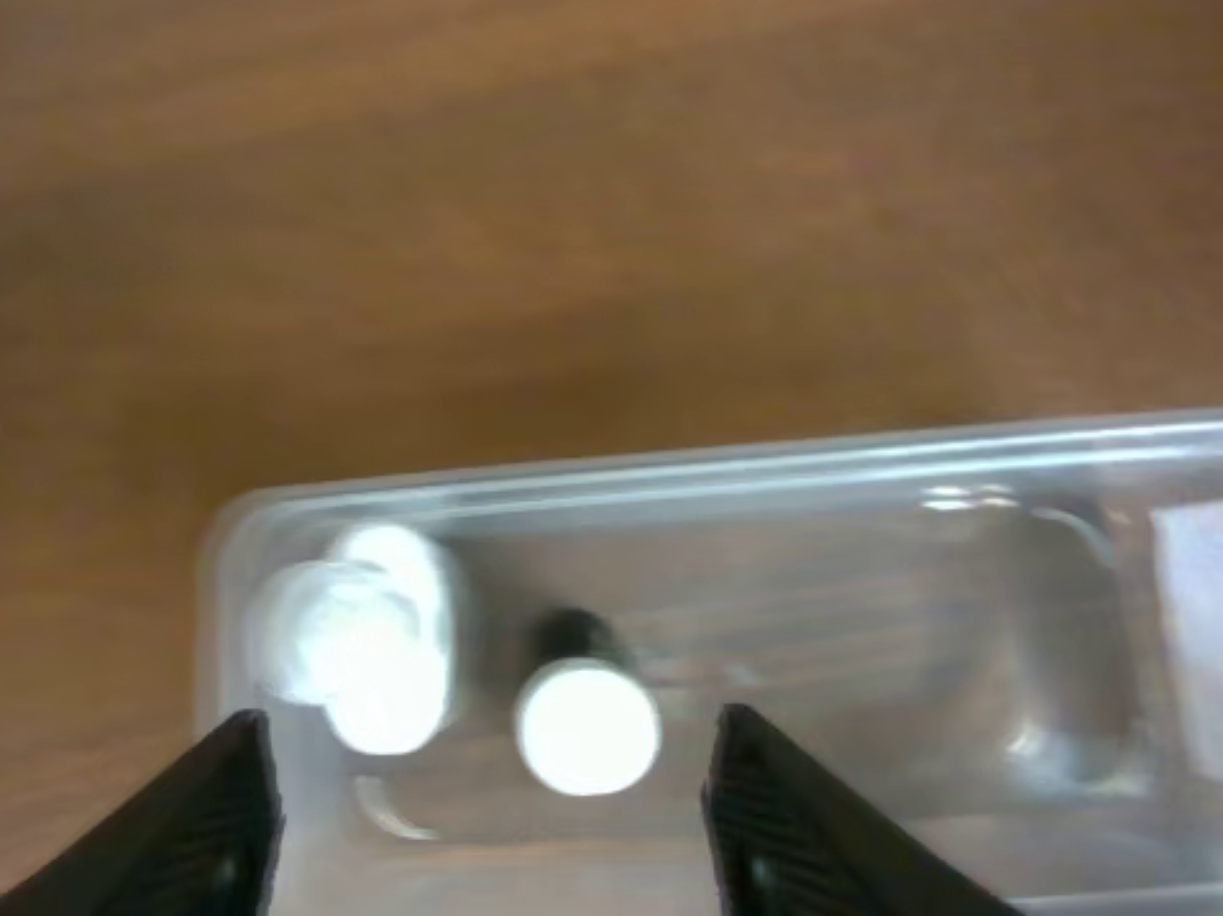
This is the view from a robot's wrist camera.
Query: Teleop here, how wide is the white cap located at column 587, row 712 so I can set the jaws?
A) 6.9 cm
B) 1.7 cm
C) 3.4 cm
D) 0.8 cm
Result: C
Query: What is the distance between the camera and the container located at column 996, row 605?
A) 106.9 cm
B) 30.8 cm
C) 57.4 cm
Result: B
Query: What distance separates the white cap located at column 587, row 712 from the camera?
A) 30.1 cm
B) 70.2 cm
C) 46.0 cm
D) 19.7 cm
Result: D
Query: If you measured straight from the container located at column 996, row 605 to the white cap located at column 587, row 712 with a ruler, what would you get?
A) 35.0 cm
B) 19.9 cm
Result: B
